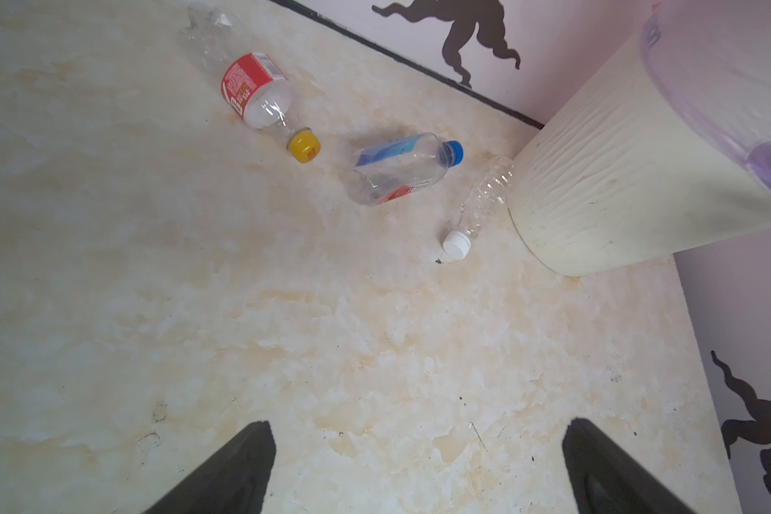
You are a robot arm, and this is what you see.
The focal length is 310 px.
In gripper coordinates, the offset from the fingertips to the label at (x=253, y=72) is 15.1cm to the left, 10.9cm up and 27.2cm forward.
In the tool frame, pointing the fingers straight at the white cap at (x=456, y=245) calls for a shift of 5.0cm to the right and 6.1cm down.
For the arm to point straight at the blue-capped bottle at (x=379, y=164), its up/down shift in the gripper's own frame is 2.8cm up.
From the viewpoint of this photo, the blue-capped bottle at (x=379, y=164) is 33.7cm away.
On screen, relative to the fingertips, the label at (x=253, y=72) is higher.
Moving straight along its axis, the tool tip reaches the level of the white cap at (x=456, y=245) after 28.4cm.
